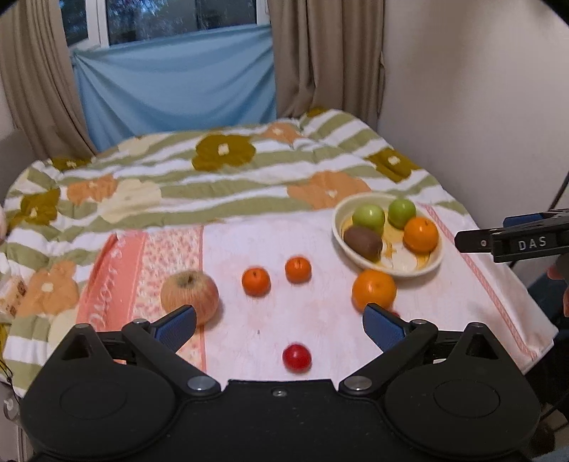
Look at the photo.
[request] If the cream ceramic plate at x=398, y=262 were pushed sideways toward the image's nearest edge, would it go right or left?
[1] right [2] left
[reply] [1]
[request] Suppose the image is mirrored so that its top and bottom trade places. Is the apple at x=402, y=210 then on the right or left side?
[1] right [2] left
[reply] [1]
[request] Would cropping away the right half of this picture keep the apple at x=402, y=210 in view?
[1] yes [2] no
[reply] [2]
